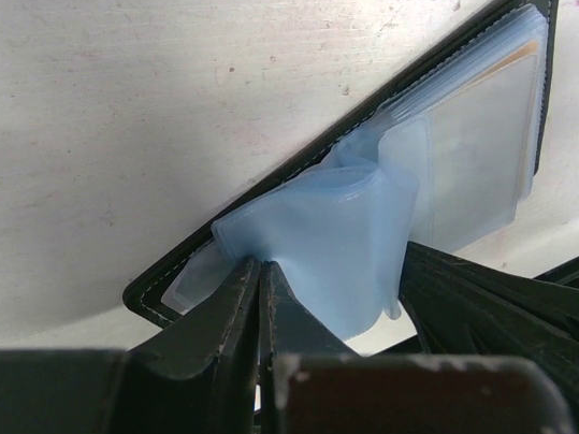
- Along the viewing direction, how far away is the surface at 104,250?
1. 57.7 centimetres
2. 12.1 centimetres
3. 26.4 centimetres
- 2.
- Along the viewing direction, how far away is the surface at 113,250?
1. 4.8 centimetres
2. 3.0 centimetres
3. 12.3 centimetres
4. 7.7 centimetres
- 3.
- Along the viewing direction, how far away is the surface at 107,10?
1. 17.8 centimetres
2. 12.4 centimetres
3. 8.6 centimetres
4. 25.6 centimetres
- 3.
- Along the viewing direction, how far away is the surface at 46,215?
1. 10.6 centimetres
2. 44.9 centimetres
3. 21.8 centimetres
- 1.
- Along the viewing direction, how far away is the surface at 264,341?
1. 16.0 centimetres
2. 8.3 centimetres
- 2.
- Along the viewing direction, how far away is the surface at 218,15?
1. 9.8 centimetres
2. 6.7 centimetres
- 1.
